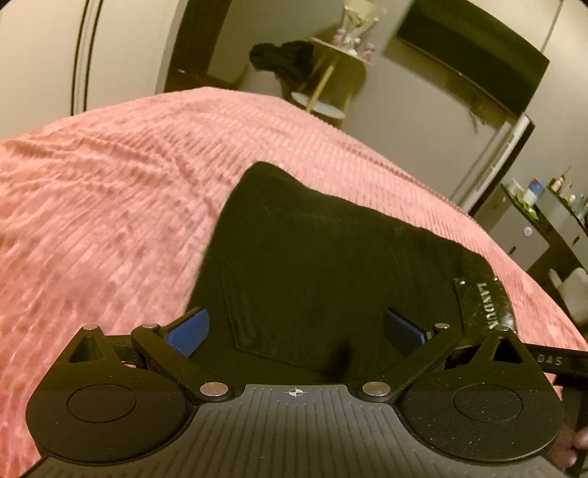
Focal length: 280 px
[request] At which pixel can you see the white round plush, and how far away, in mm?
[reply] I don't see a white round plush.
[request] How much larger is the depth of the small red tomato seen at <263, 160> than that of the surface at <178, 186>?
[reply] I can't spot any small red tomato.
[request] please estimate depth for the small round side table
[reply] That's 1525 millimeters.
